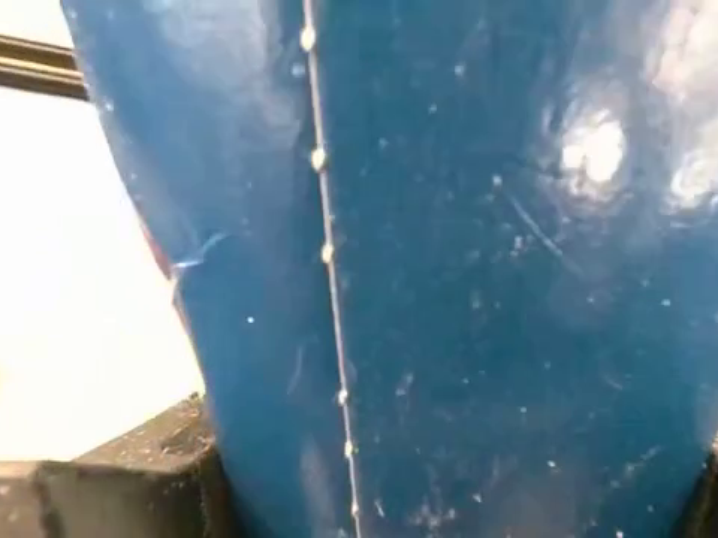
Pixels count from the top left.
What's the distance from my viewpoint to the blue cereal box at (504,256)? I need it in mm. Digits only. -> 49
Along the camera's depth axis, how much farther is the surface at (89,398) than the surface at (700,266)? I need it in mm. Digits only. -> 300
distance camera the surface at (204,407)
I need it in mm. Digits only. -> 70
Estimate the camera's range to the surface at (691,510). I need it in mm. Digits only. -> 59
I'd like to know the distance between the surface at (691,510) and the surface at (89,398). I need it in mm. Digits only. -> 376
How far does the surface at (211,455) lie from the point of view of this shot? I need it in mm. Digits only. -> 61
